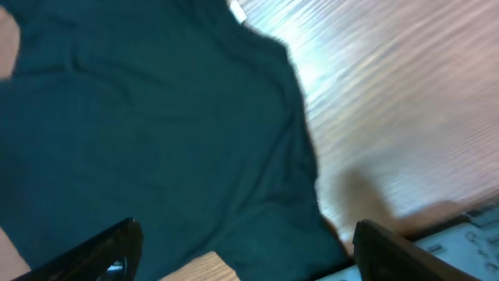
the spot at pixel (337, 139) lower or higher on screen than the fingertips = higher
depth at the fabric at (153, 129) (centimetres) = 36
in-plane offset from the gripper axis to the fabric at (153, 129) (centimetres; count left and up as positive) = (14, -7)
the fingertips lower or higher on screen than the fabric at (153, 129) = lower
